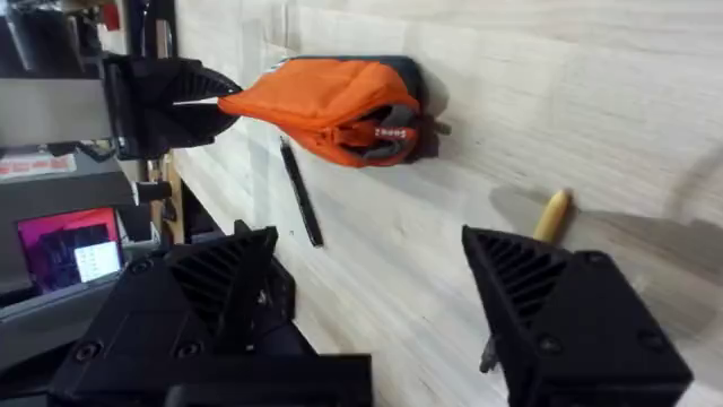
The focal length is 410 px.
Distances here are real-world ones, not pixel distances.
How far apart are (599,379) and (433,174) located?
22.7cm

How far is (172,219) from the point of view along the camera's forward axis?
1761 mm

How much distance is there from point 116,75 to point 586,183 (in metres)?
0.409

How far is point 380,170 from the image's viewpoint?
368mm

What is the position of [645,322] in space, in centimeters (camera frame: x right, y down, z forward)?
(7.4, 3.4, 11.0)

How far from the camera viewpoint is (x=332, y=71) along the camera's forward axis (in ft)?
1.036

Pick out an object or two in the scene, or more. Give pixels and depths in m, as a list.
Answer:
- bag [328, 102]: 0.284 m

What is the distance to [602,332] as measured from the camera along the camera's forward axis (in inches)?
4.28

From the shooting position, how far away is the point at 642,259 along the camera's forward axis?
208 mm

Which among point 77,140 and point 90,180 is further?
point 90,180

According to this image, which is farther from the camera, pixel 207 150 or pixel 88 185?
pixel 88 185

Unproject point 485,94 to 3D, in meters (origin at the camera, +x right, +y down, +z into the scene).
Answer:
(0.077, -0.066, 0.267)

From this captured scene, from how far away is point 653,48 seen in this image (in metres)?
0.190

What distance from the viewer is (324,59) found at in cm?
35.1

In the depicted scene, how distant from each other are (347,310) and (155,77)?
0.305m

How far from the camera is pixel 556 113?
0.761ft

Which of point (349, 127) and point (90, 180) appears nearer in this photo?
point (349, 127)

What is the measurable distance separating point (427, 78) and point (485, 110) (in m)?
0.058
